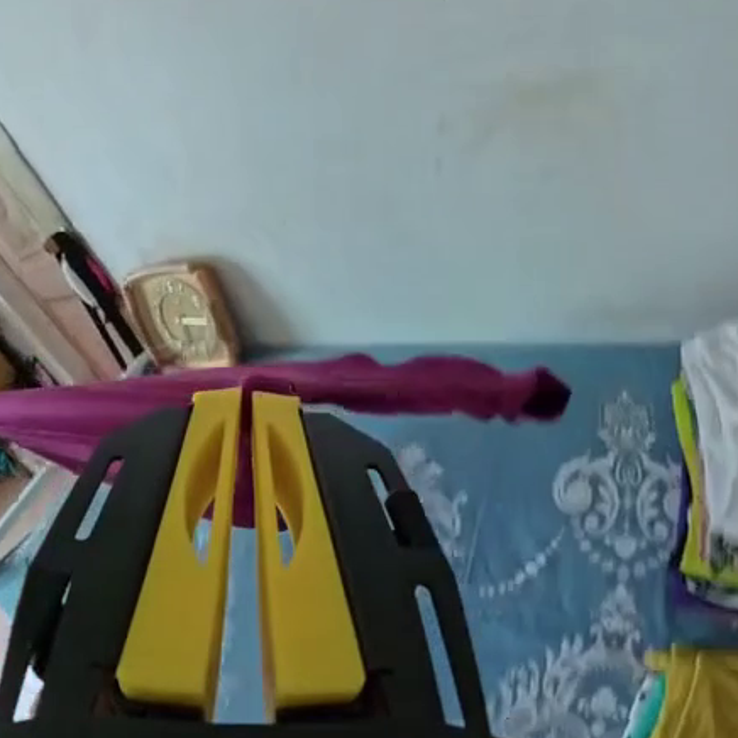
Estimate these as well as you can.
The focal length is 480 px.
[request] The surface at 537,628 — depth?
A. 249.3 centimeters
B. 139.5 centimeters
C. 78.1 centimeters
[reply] C.
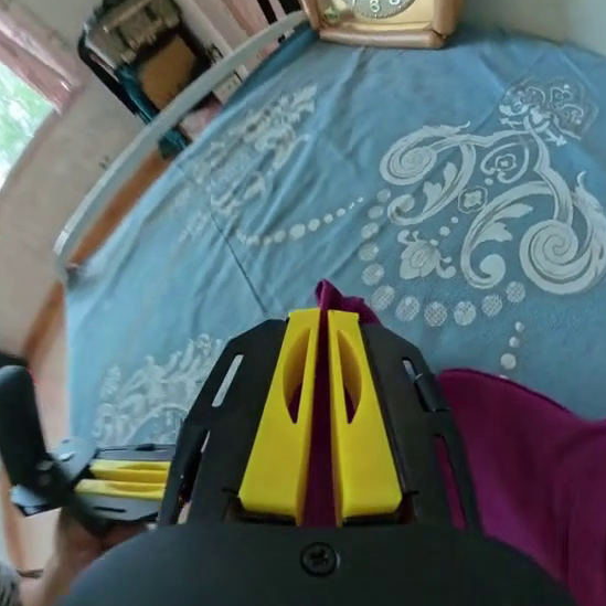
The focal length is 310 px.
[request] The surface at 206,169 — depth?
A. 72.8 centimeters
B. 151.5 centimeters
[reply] A.
